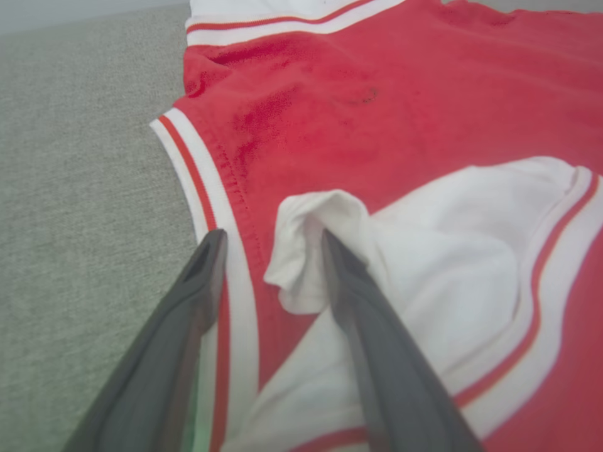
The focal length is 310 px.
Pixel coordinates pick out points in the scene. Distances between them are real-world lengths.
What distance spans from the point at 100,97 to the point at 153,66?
37 millimetres

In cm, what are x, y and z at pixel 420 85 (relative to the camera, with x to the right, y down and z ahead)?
(6.6, -7.8, 17.0)

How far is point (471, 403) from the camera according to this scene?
8.8 cm

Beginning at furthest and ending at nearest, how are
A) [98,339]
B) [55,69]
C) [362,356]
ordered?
1. [55,69]
2. [98,339]
3. [362,356]

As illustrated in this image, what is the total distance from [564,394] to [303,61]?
0.179 m

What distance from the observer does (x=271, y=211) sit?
0.119m

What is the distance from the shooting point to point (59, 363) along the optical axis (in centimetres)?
9.1

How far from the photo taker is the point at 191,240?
0.114 m

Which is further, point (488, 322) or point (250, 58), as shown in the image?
point (250, 58)

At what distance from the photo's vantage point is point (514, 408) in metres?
0.091

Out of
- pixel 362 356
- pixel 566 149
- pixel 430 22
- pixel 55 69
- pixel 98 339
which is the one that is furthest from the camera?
pixel 430 22

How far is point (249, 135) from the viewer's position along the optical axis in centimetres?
13.6

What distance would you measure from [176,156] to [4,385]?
9.7 centimetres

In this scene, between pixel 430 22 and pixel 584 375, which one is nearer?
pixel 584 375

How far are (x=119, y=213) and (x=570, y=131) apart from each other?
220 millimetres

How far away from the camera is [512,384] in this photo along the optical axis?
3.66 inches

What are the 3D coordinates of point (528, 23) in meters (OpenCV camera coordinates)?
(0.169, -0.151, 0.222)

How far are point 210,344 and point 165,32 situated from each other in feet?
0.691

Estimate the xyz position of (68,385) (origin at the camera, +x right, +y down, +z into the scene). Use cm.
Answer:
(-7.0, 4.8, 8.8)

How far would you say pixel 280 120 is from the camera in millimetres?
143

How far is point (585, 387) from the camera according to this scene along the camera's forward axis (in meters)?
0.097

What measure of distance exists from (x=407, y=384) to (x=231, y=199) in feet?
0.281

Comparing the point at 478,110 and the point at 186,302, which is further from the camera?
the point at 478,110
